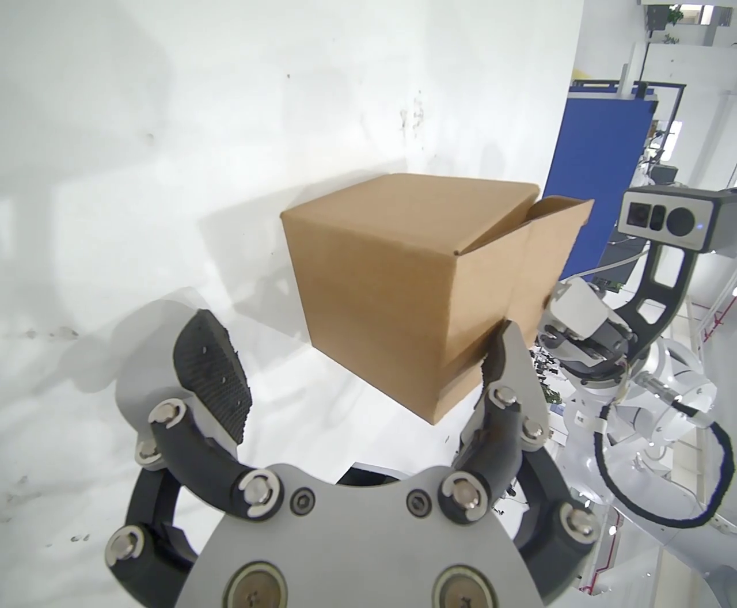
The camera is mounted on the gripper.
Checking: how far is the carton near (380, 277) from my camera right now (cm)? 9.2
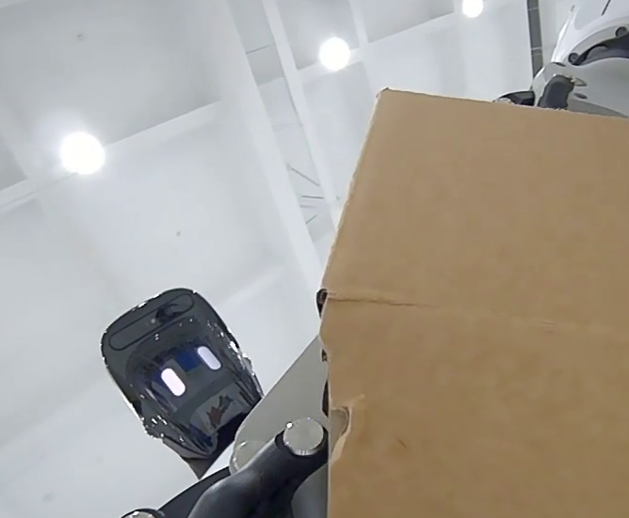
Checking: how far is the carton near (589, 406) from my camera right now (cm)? 4.9
